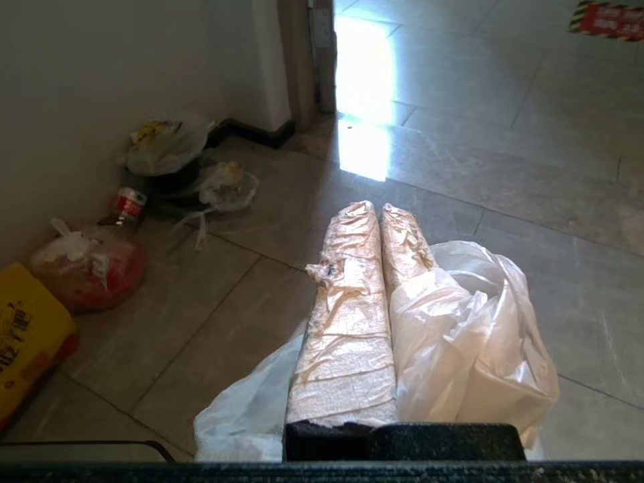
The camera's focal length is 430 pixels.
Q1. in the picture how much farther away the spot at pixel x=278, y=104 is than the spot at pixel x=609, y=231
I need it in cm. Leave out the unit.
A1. 23.6

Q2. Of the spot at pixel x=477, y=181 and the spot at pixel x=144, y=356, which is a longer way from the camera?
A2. spot at pixel x=477, y=181

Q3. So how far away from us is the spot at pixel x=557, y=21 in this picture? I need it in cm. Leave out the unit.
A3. 188.0

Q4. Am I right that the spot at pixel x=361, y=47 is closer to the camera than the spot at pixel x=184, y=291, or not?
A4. no

